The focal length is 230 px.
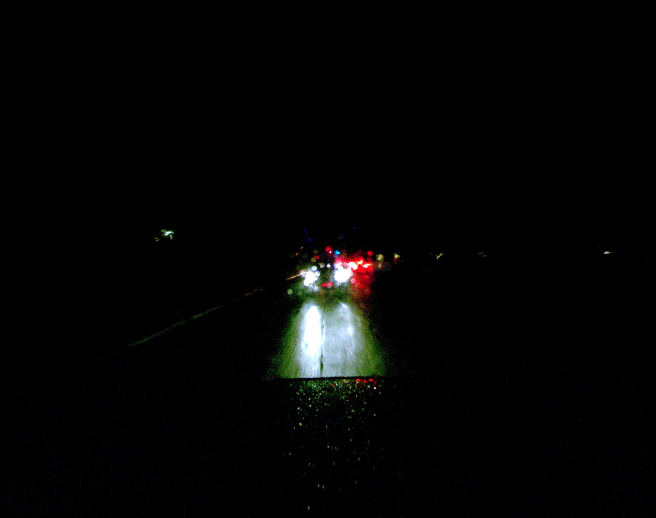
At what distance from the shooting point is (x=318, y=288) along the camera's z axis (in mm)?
10634

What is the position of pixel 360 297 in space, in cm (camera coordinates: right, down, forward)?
(140, 163, 1038)

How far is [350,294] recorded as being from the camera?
11.3 m

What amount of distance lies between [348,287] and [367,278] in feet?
20.6

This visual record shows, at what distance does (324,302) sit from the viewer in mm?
9500

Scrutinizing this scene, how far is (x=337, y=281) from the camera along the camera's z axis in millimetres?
11578

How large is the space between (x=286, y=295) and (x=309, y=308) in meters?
3.87

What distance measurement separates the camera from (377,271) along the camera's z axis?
31.3 meters

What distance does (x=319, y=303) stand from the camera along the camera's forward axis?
934 centimetres

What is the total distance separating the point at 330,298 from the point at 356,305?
6.87 feet

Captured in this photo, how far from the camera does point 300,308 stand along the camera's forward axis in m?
8.38

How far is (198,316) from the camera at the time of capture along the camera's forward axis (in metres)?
7.23

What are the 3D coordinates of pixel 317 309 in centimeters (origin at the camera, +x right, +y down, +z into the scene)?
(-40, 169, 801)

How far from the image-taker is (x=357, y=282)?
1702 cm

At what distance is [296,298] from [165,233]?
106 ft

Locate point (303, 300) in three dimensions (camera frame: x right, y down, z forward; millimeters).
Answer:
(-1154, 1713, 10162)
